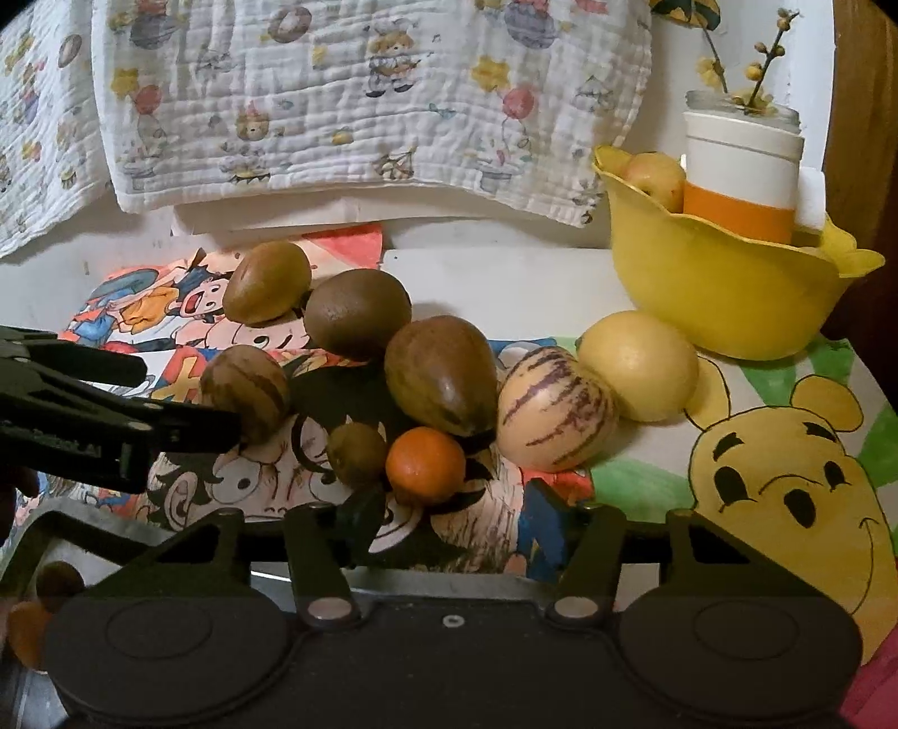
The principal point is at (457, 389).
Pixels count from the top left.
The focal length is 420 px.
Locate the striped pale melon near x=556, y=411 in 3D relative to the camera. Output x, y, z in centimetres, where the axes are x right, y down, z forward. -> (3.8, 0.9, 15.4)
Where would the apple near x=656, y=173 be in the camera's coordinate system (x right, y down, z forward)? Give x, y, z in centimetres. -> (13.7, -14.4, 23.3)
